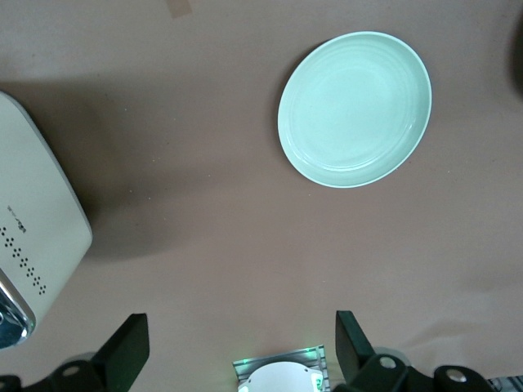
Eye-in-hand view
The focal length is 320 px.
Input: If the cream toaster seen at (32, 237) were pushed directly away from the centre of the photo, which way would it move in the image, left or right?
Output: left
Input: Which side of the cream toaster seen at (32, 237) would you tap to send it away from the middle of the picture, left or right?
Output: right
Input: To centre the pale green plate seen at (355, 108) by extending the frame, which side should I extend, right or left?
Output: right
